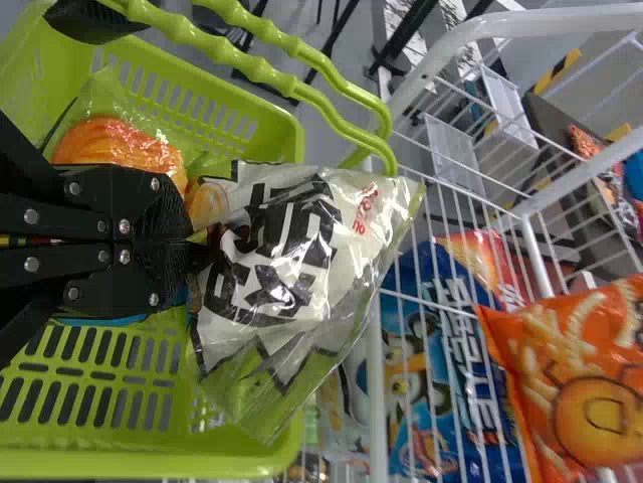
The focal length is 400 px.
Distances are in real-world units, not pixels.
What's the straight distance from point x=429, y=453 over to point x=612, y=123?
1.86 metres.
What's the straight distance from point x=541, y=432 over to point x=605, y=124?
1.86 metres.
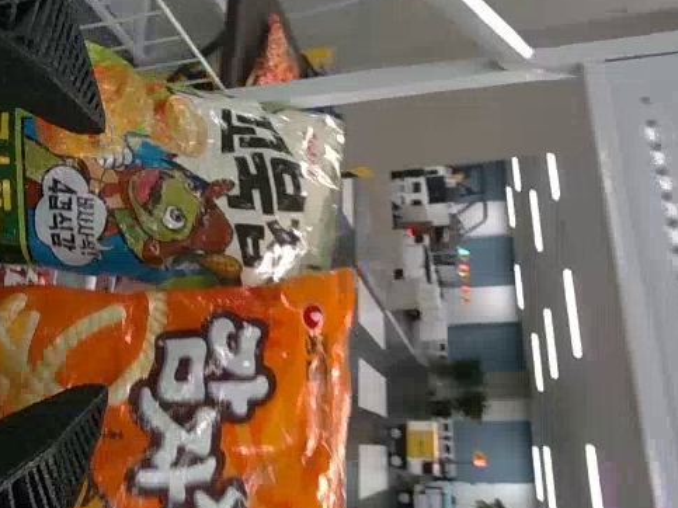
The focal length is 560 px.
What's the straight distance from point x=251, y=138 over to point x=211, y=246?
0.08 metres.
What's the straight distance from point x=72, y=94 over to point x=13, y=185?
0.18 metres.
